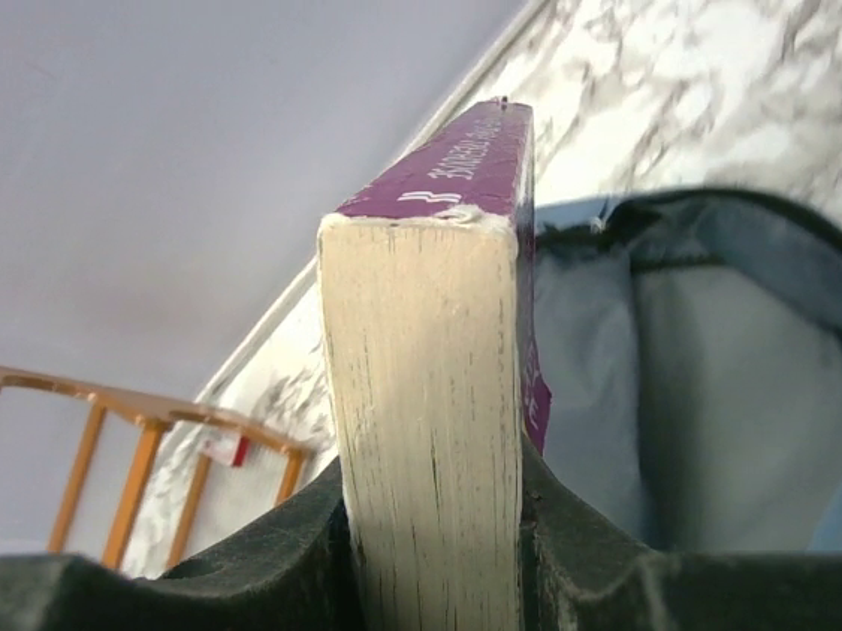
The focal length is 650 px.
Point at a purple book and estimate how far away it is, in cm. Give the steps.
Location: (428, 419)
Endpoints: (334, 413), (522, 409)
Size in pixels = √((522 − 334)² + (413 − 409)²) = 188 px
Actual size ≈ 2.5 cm
Depth = focal length × actual size / size in pixels = 650 × 2.5 / 188 = 8.6 cm
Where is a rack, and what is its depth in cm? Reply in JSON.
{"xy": [139, 479], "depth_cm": 59.0}
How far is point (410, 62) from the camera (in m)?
0.65
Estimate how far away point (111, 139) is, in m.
0.57
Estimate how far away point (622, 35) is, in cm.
57.2
